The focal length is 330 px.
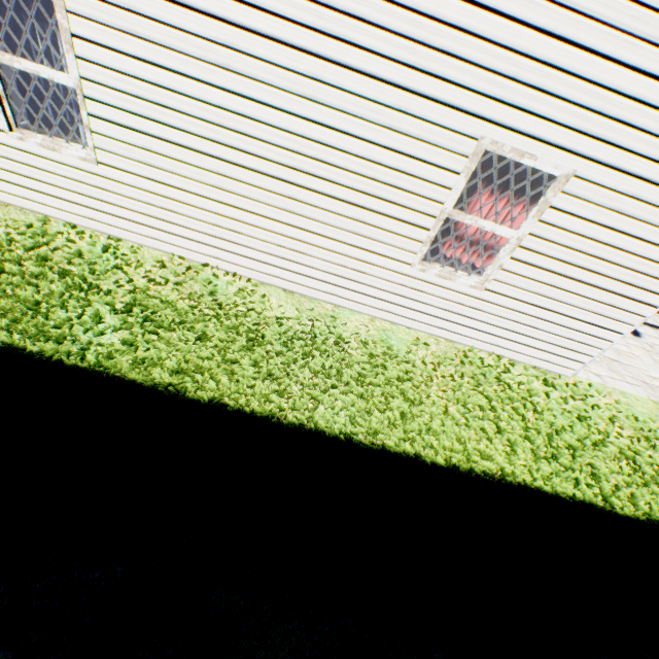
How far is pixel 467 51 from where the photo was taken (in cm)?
280

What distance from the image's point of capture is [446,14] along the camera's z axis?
2.67 metres

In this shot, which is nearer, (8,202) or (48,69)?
(48,69)

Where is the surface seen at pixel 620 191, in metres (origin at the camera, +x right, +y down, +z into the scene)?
(2.96, -1.41, 3.36)

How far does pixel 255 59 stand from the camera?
3033mm

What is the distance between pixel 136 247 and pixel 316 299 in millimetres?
2603

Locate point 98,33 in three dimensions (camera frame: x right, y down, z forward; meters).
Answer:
(-2.15, -2.75, 3.06)

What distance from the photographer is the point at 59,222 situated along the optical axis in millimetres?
4508

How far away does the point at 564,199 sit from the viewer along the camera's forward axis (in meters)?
3.48

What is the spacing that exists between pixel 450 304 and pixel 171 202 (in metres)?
3.89

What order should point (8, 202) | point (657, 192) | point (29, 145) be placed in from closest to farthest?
point (657, 192)
point (29, 145)
point (8, 202)

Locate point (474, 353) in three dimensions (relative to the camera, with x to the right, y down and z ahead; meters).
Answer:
(2.18, 0.36, 4.96)

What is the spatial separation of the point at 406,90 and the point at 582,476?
15.2ft

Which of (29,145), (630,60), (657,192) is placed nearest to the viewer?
(630,60)

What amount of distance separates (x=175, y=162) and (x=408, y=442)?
4.05 metres

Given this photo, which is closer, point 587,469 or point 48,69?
point 48,69

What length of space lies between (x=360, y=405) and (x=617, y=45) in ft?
12.5

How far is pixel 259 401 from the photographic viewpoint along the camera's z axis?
131 inches

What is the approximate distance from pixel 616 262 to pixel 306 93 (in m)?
3.93

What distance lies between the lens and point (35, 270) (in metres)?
3.68

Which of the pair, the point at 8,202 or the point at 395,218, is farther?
the point at 8,202

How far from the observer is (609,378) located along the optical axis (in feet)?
18.1

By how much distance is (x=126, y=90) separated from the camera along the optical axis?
3.35 metres
